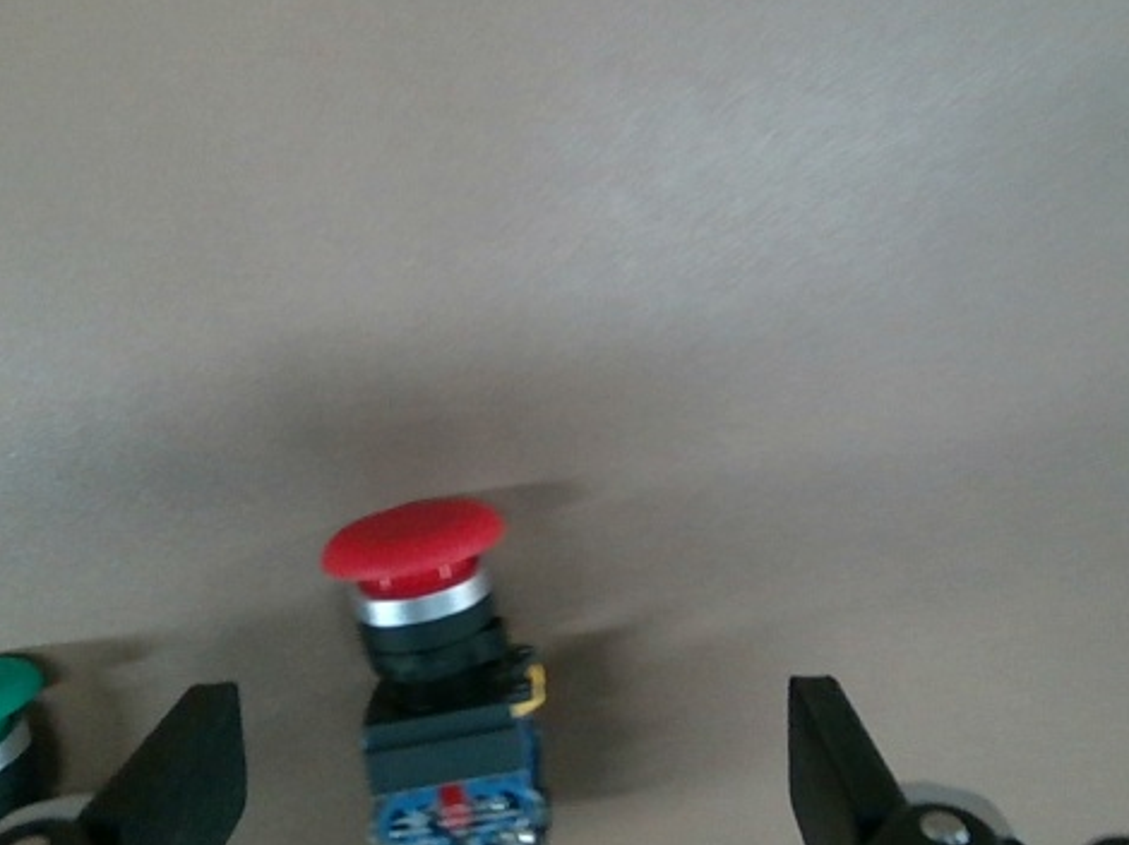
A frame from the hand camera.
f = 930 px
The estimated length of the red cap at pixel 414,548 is 3.7 cm.
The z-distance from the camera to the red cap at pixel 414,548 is 19.4 cm.
